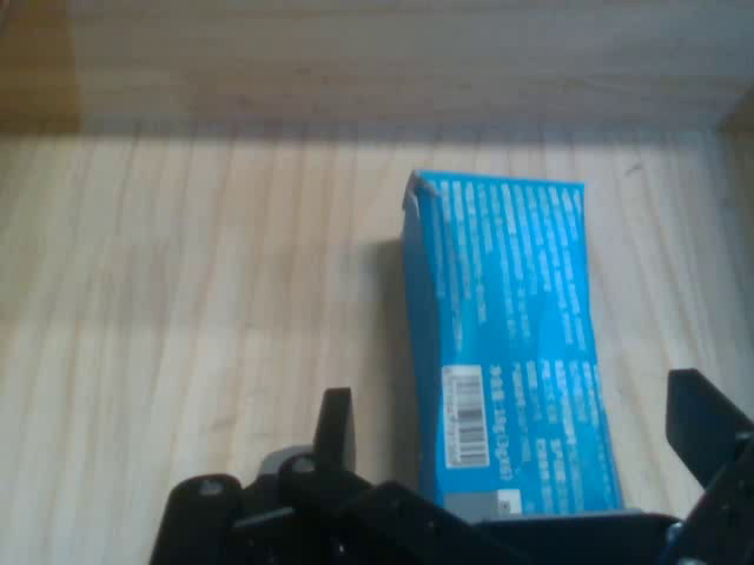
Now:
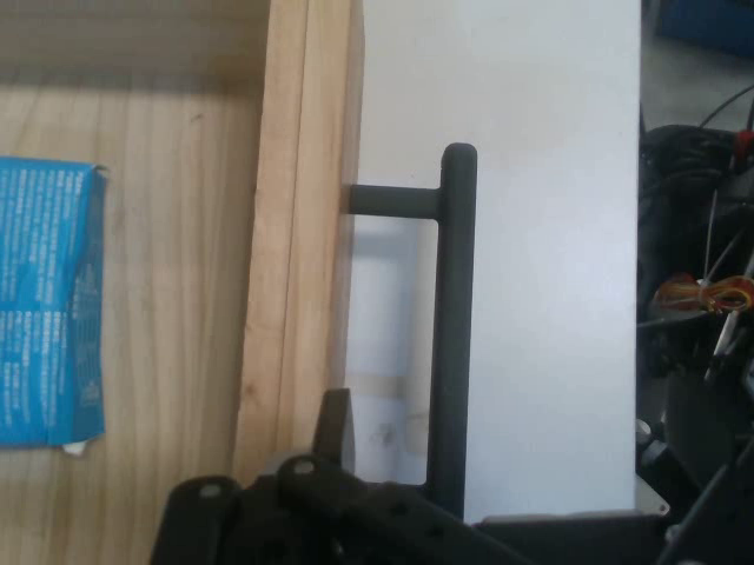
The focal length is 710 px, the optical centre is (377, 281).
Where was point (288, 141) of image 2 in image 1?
out of view
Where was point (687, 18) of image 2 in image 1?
out of view
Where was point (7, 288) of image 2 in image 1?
[517, 330]
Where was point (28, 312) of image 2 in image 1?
[559, 362]
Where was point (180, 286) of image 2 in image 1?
[669, 370]
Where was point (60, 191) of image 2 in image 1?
[558, 209]
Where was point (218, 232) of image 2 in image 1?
[702, 298]
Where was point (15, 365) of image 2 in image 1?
[554, 443]
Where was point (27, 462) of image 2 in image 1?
out of view
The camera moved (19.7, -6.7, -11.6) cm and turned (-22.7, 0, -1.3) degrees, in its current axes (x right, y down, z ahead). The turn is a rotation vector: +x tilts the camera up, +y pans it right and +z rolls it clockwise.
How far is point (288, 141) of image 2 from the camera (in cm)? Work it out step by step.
In image 1: out of view, so can't triangulate
Estimated depth ≈ 27.0 cm
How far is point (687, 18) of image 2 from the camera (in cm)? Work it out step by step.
In image 1: out of view, so can't triangulate
Estimated depth ≈ 94.8 cm
